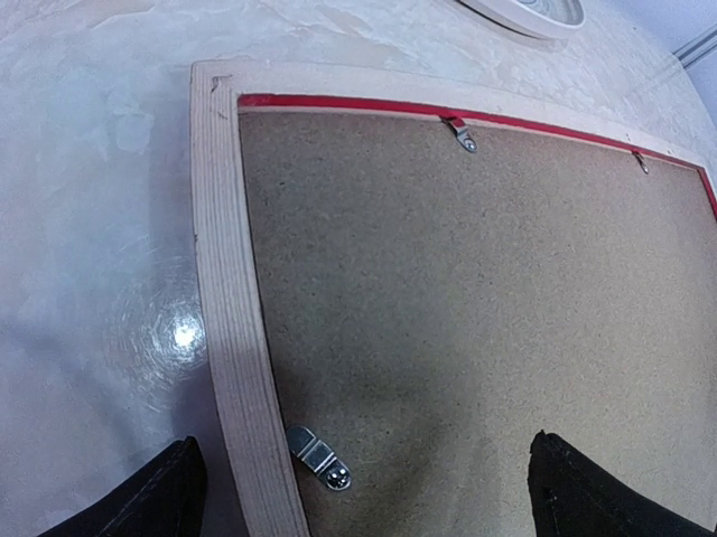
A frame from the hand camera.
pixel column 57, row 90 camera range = 10.7 centimeters
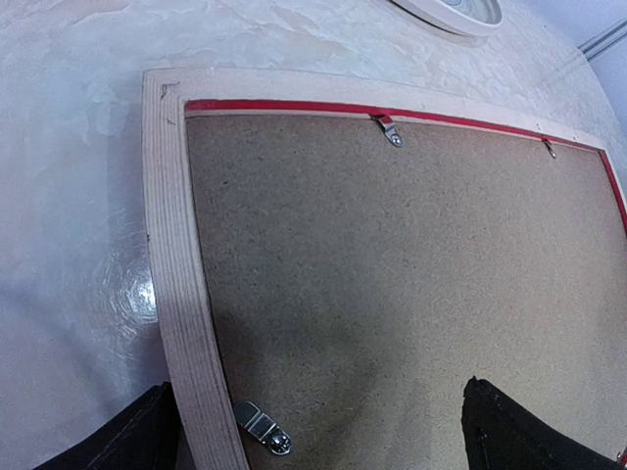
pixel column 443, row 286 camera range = 13.7 centimeters
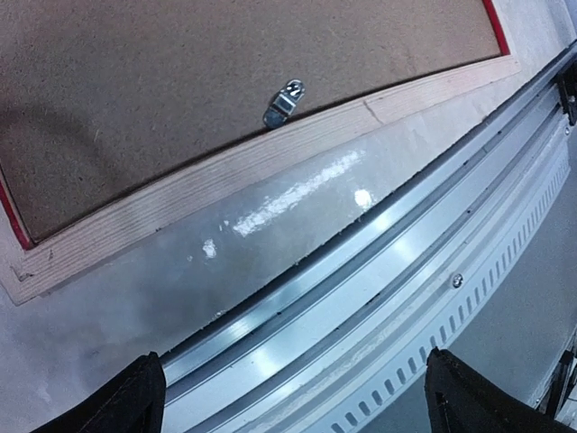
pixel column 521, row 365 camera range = 29.6 centimeters
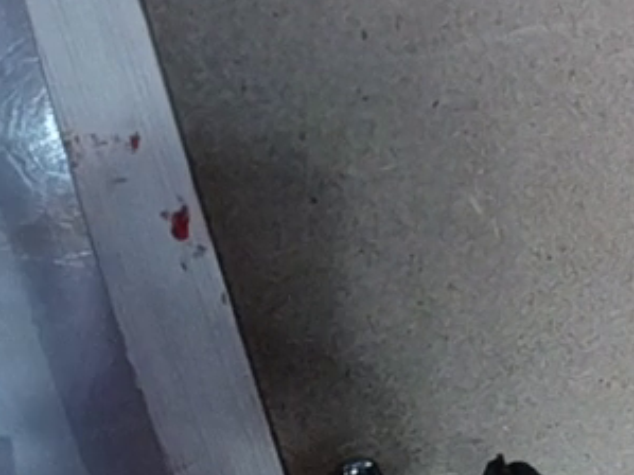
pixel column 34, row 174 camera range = 11.2 centimeters
